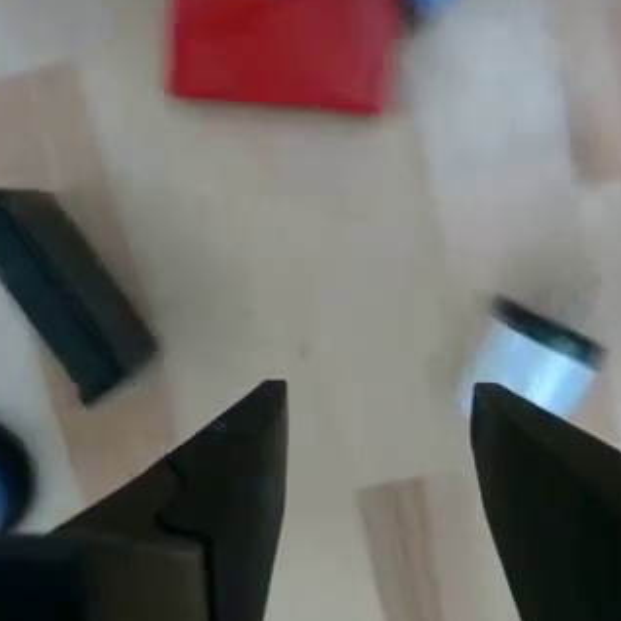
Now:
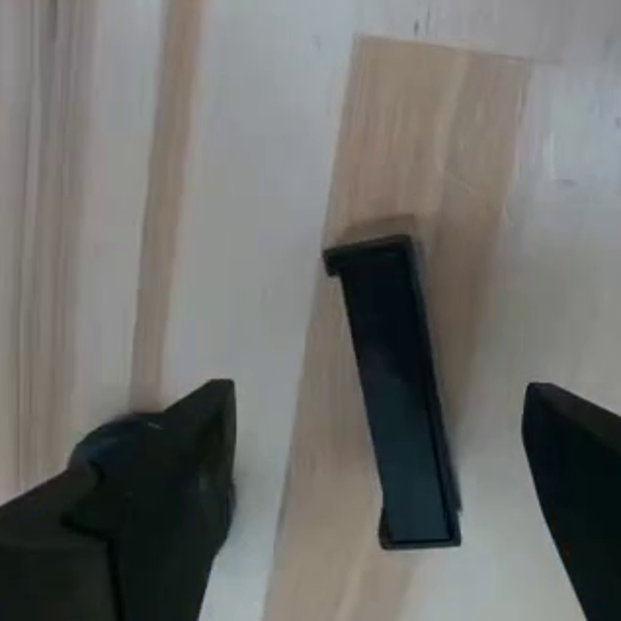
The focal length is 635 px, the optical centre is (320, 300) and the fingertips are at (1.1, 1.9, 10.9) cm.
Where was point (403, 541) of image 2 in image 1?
[91, 397]
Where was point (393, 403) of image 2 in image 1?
[37, 299]
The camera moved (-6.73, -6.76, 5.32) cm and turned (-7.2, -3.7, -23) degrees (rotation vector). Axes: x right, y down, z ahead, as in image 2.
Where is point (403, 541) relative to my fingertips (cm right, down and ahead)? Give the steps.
In image 1: (91, 397)
Lens distortion: small
Corrected for the turn = (91, 397) rotated by (7.2, 3.7, 23) degrees = (132, 231)
Disparity in y = 231 - 541 = -310 px
Pixels from centre = 231 - 300 = -69 px
Depth = (focal length * move down - pixels from centre * move ahead) / disparity = (635 * (-6.76) - (-69) * 5.32) / (-310) = (-4292.6 - (-367.08)) / (-310) = -3925.52 / (-310) = 12.7 cm
Right of the camera = (x - centre x) * depth / focal length = (403 - 320) * 12.7 / 635 = 1.7 cm
Down from the camera = (y - centre y) * depth / focal length = (541 - 300) * 12.7 / 635 = 4.8 cm
Offset = (right, down, depth) - fingertips = (1.7, 4.8, 12.7) - (1.1, 1.9, 10.9) = (0.6, 2.9, 1.8) cm
Between the fingers? no
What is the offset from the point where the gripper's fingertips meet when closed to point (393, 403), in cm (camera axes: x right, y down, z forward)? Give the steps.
In image 1: (37, 299)
Lens distortion: small
Corrected for the turn = (37, 299) rotated by (7.2, 3.7, 23) degrees = (117, 120)
Disparity in y = 120 - 403 = -283 px
Pixels from centre = 120 - 300 = -180 px
Depth = (focal length * move down - pixels from centre * move ahead) / disparity = (635 * (-6.76) - (-180) * 5.32) / (-283) = (-4292.6 - (-957.6)) / (-283) = -3335 / (-283) = 11.8 cm
Right of the camera = (x - centre x) * depth / focal length = (393 - 320) * 11.8 / 635 = 1.4 cm
Down from the camera = (y - centre y) * depth / focal length = (403 - 300) * 11.8 / 635 = 1.9 cm
Offset = (right, down, depth) - fingertips = (1.4, 1.9, 11.8) - (1.1, 1.9, 10.9) = (0.3, 0.0, 0.9) cm
Between the fingers? maybe
